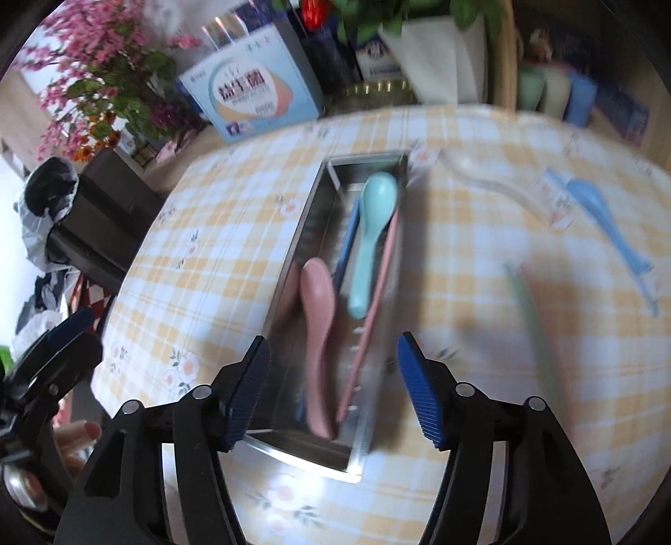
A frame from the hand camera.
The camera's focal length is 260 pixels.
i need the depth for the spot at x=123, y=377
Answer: Estimated at 28.5 centimetres.
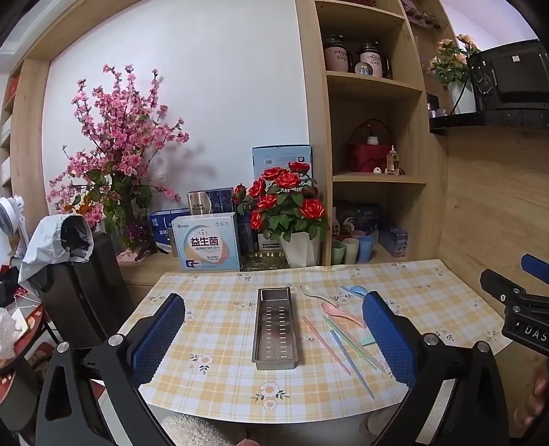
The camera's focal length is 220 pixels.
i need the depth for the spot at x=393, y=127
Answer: Estimated at 89.5 centimetres.
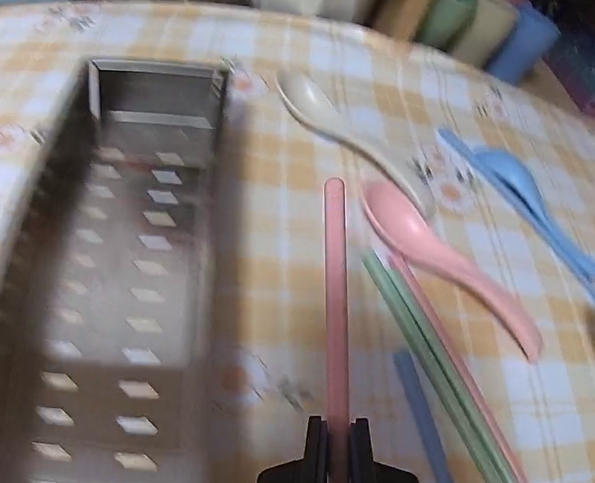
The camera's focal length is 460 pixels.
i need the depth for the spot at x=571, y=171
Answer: Estimated at 40.9 centimetres.
